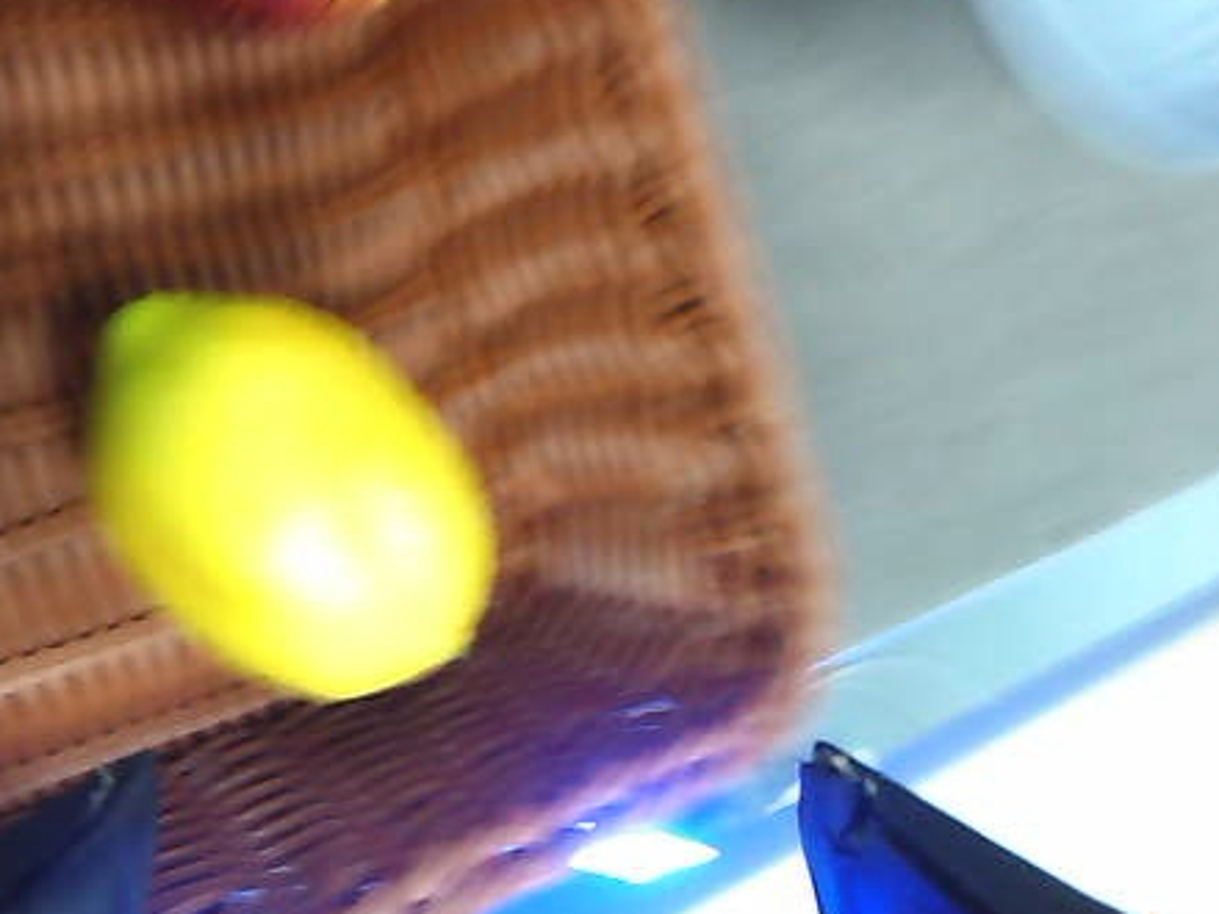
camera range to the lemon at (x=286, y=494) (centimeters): 20.5
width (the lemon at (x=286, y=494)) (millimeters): 56
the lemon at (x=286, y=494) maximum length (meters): 0.083
